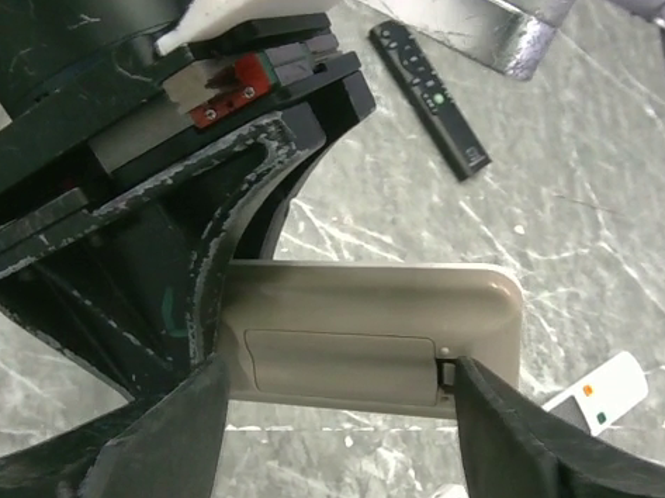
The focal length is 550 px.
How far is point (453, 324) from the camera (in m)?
0.146
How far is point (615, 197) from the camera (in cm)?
59.0
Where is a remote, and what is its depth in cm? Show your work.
Location: (421, 85)
Edges: (381, 22), (475, 172)
Span in the image = √((475 − 381)² + (172 − 22)²) = 177 px
Physical span ≈ 15.2 cm
Depth = focal length × physical span / span in the image = 550 × 15.2 / 177 = 47.2 cm
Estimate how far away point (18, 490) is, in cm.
6.4
